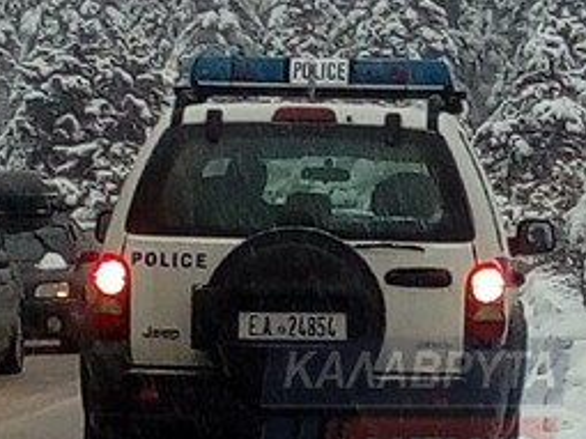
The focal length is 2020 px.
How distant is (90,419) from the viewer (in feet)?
29.1

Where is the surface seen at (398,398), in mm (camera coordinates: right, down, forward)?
(451, 765, 8586)

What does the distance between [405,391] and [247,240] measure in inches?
36.9

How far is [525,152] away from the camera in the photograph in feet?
127

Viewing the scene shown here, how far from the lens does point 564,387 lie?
13.9 meters

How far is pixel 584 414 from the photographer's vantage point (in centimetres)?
1221

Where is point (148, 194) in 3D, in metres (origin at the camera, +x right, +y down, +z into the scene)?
(-0.63, -0.11, 8.80)

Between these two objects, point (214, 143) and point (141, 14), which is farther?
point (141, 14)

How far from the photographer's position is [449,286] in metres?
8.57

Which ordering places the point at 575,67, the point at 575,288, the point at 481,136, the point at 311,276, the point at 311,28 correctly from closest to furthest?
the point at 311,276 → the point at 575,288 → the point at 481,136 → the point at 575,67 → the point at 311,28

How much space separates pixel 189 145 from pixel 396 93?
1.20m

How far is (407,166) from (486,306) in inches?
29.8

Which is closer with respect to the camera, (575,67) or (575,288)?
(575,288)

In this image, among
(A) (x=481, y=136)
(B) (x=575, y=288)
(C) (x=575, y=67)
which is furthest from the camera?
(C) (x=575, y=67)

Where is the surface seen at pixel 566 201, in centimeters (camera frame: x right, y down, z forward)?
(330, -22, 2421)

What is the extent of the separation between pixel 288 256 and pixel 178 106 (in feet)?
3.81

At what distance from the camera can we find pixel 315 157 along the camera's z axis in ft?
29.6

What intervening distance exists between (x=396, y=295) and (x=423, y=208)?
463mm

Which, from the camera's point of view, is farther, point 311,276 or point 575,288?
point 575,288

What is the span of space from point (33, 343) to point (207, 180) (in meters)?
17.0

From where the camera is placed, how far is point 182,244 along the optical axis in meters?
8.64

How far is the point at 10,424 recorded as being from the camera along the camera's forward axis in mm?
14144

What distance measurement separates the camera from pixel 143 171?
8.88m
